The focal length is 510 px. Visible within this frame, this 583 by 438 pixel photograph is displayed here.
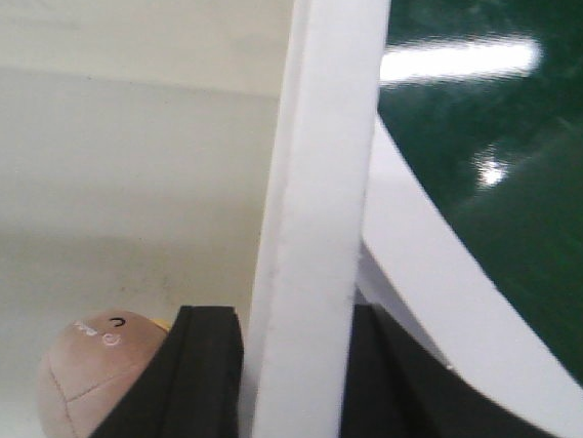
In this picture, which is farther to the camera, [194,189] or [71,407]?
[194,189]

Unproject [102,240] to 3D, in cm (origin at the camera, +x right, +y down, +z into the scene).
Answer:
(-12.2, 1.4, 32.6)

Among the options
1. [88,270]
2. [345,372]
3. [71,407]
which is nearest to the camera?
[345,372]

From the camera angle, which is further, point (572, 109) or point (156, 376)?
point (572, 109)

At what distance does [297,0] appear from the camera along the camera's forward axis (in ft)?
0.313

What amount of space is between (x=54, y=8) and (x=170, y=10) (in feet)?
0.227

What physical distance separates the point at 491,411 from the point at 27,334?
0.305 meters

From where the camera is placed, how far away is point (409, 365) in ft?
0.283

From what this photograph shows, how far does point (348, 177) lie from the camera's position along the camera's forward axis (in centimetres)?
8.4

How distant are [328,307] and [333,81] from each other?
0.124 ft

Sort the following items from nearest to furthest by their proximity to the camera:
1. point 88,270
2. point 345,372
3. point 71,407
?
point 345,372, point 71,407, point 88,270

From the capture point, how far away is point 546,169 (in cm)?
37.9

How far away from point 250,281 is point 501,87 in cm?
25.5

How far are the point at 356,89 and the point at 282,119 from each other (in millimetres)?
14

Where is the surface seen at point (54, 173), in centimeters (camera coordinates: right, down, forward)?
(-16.0, -3.0, 33.9)

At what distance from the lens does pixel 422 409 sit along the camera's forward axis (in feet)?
0.241

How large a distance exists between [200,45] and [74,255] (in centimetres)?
15.7

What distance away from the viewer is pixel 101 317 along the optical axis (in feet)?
0.789

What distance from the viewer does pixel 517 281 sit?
0.345m

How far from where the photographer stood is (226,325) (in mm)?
101

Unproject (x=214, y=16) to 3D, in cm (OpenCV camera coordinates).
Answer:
(-3.5, -9.3, 23.1)

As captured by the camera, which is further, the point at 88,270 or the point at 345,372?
the point at 88,270

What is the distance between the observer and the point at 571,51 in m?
0.417
